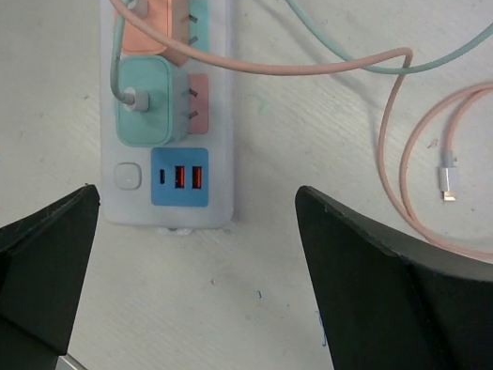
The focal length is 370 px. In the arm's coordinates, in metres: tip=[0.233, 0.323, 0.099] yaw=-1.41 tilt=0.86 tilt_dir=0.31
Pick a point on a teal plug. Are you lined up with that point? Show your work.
Teal plug: at (160, 126)
Where the gripper would land if lowered vertically: (217, 179)
Offset right in the picture ≈ -0.022 m
Offset up in the picture ≈ 0.029 m
Picture right, in the arm's axes = (cos(yaw), sin(yaw)) = (cos(-1.41), sin(-1.41)) = (0.160, -0.987)
Picture up, in the arm's axes = (-sin(yaw), cos(yaw)) = (0.987, 0.160)
Move = offset right × picture right + offset up × picture up = -0.022 × (0.160, -0.987) + 0.029 × (0.987, 0.160) = (0.025, 0.026) m
Goal = tip + move = (0.233, 0.323) + (0.025, 0.026) = (0.258, 0.349) m
Distance to move = √(0.025² + 0.026²) = 0.036 m
Lined up (within 0.02 m)? 0.036 ≥ 0.02, so no
